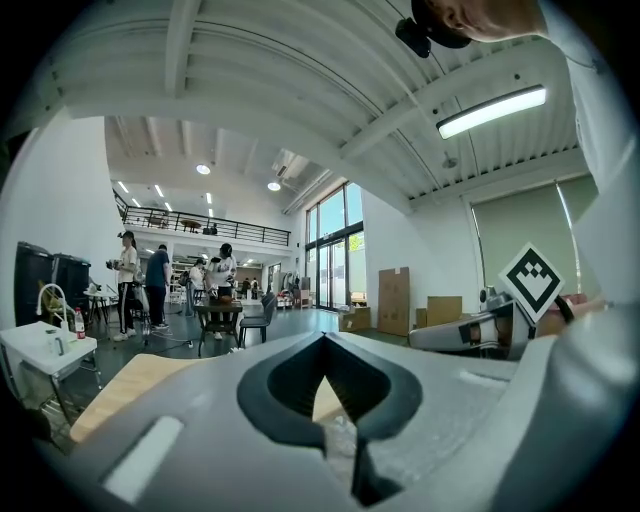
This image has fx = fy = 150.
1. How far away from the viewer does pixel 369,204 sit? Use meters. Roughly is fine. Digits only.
3.6
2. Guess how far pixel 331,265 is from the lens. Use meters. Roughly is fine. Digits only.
5.1
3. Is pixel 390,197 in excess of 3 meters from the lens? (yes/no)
no
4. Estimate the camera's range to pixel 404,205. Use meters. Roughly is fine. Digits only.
2.5
